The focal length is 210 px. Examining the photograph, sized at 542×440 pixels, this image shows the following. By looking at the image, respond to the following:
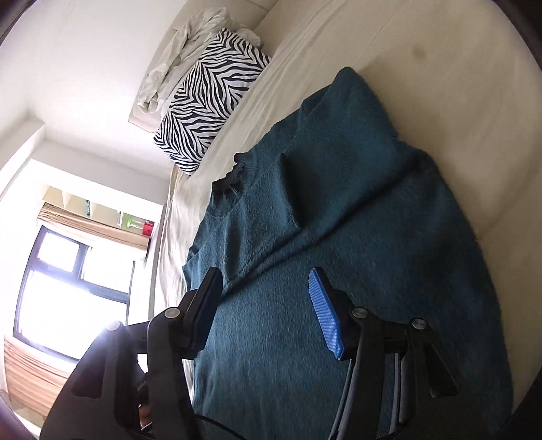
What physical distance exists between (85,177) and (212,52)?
7.285 feet

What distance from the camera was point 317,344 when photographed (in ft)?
0.444

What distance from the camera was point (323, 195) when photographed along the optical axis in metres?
0.180

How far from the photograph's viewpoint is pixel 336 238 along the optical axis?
160 mm

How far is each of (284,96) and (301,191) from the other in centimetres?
21.6

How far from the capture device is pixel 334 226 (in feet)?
0.537

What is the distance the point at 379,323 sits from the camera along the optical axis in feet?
0.221

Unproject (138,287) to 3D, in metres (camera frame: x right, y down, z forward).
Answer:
(-1.706, 0.884, 2.240)

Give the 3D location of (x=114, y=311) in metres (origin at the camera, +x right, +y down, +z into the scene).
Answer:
(-2.010, 1.192, 1.970)

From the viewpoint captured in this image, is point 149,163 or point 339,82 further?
point 149,163

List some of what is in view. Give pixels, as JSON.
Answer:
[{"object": "bright window", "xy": [66, 288]}]

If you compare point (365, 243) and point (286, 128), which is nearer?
point (365, 243)

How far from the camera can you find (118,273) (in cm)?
230.8

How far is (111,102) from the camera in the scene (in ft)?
4.636

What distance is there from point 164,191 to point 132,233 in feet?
2.669

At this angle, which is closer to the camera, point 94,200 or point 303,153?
point 303,153

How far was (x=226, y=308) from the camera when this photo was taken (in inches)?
10.84

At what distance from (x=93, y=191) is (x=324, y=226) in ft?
8.841
